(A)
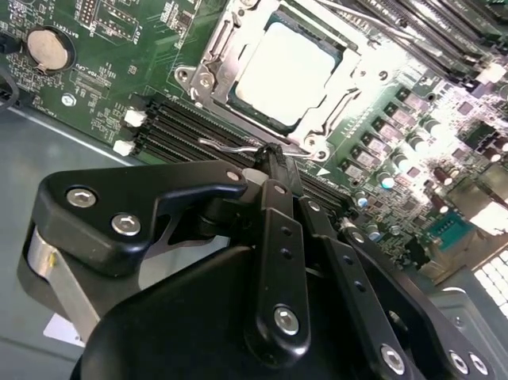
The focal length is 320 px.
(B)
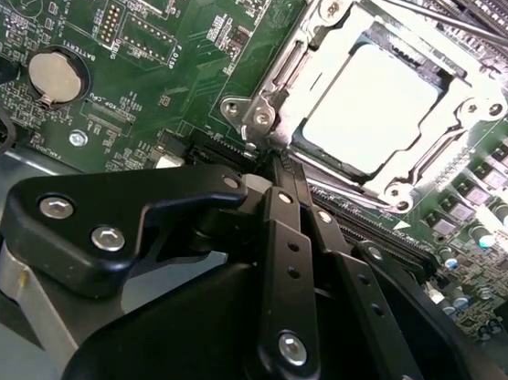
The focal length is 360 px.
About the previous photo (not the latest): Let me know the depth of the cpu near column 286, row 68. Around 0.163 meters
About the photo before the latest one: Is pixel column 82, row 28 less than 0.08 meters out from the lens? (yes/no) No
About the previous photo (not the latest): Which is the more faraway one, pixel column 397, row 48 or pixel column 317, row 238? Pixel column 397, row 48
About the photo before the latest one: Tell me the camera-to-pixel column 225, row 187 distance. Around 0.108 meters
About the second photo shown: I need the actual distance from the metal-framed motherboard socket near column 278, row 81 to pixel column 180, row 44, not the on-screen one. Around 0.040 meters
